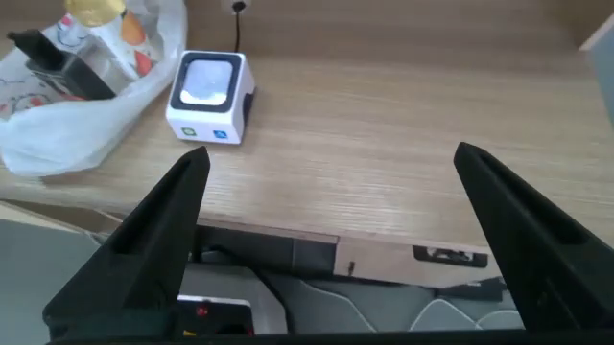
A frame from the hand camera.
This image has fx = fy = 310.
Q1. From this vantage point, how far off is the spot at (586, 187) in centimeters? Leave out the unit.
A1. 40.3

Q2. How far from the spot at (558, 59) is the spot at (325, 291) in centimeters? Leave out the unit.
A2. 84.3

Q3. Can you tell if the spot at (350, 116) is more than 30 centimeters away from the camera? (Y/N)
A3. Y

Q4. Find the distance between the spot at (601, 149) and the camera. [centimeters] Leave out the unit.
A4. 42.4

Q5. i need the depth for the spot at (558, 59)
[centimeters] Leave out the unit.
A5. 48.7

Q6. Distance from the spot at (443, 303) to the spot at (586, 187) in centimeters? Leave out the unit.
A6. 71.3

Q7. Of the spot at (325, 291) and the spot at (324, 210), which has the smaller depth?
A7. spot at (324, 210)

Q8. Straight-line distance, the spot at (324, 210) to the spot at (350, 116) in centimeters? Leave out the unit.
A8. 14.8

